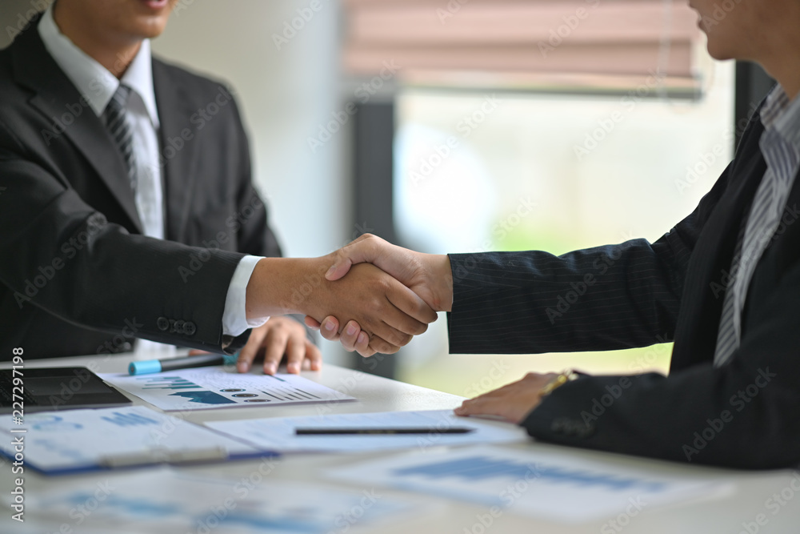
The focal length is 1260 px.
1. Camera-to-document on desk at (531, 481) range?
3.1 ft
2. What is the length of the document on desk at (531, 481) at its widest or tallest, whichever is longer?
1.0 ft
3. Guess the length of the black pen at (378, 431).
0.5 ft
4. the depth at the white shirt cuff at (239, 300)?
4.3 ft
5. Checking: how far is the suit sleeve at (575, 293) from my camera right now?
4.3 ft
